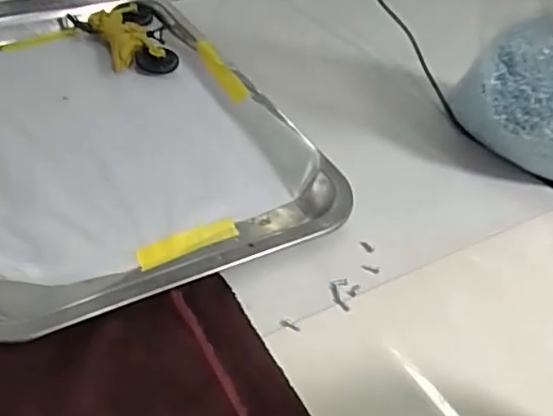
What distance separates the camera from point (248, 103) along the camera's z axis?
43.0 cm

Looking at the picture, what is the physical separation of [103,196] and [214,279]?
103 mm

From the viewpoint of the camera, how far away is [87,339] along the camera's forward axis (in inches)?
10.68

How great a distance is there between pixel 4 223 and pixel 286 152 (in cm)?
20.1

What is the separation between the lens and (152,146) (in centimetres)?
40.0

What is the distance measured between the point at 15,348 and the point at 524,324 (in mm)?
292

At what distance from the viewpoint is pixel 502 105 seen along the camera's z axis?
1.356ft

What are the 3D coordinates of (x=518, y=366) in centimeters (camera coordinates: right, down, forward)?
(13.2, 8.9, 33.4)

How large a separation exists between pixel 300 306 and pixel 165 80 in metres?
0.243

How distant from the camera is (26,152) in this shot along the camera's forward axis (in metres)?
0.381

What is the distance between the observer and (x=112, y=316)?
281 mm

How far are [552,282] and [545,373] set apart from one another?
69 mm

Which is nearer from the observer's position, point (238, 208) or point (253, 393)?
point (253, 393)

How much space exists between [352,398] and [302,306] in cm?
5.7

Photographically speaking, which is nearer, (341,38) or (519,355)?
(519,355)

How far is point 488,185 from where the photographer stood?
441mm

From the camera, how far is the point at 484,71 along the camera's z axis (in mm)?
425

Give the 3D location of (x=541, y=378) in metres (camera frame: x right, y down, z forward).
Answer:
(0.144, 0.095, 0.334)

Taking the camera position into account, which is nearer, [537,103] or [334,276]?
[334,276]

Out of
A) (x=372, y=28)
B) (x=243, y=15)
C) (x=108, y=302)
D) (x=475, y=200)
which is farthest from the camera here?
(x=243, y=15)

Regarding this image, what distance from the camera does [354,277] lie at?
0.356 meters

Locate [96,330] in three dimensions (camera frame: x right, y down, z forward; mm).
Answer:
(-94, 64, 275)

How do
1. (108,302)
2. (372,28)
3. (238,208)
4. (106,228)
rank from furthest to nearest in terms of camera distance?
1. (372,28)
2. (238,208)
3. (106,228)
4. (108,302)
